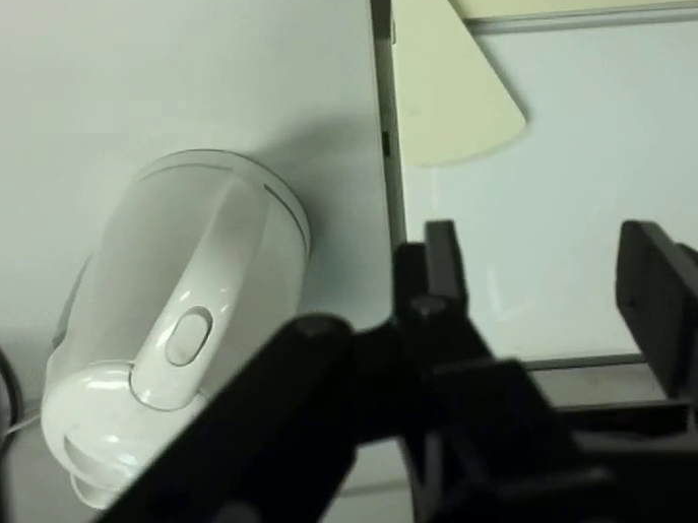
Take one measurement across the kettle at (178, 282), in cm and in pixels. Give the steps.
True size ≈ 22.8 cm
Endpoints: (41, 425), (279, 179)
Size in the image = sqrt((279 - 41)^2 + (425 - 179)^2) = 342 px
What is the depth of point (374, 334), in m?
0.13
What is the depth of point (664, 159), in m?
0.44
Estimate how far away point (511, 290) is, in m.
0.48
